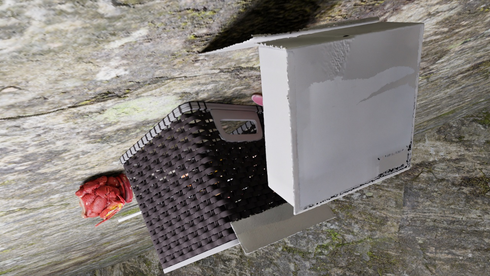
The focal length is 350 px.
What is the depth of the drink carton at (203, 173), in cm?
101.3
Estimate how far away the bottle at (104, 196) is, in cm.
77.3
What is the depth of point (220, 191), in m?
1.20
